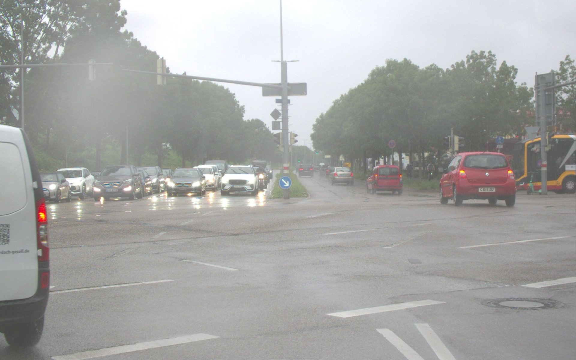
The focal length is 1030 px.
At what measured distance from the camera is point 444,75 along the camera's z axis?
70.5m

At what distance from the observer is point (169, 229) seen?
1974 cm

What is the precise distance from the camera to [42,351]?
7.27 meters

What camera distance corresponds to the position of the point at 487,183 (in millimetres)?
26576

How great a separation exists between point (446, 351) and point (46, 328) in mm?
3145

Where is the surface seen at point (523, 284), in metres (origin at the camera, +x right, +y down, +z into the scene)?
(2.82, 1.27, 12.18)

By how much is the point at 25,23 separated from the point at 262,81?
15335 millimetres

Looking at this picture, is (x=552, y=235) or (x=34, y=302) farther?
(x=552, y=235)

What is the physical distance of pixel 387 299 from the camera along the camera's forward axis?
10.9 m

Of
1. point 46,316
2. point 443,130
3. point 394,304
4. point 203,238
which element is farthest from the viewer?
point 443,130

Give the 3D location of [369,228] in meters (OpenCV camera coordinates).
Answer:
(1.61, 0.99, 19.74)

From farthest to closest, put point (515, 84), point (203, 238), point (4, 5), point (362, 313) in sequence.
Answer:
point (515, 84)
point (4, 5)
point (203, 238)
point (362, 313)

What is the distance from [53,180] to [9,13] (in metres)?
49.9

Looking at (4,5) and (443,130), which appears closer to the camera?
(4,5)

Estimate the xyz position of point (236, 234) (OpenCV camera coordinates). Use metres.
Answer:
(-0.88, 1.04, 18.44)

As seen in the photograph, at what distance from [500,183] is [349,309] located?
17.0m

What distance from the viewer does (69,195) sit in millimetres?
7469

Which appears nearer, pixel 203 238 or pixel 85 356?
pixel 85 356

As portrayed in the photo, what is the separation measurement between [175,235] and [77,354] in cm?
1115

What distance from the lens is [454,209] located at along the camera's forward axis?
24616 millimetres

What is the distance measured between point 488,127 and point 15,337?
68866 mm

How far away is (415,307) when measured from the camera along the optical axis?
34.2ft

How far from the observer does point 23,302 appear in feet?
23.8
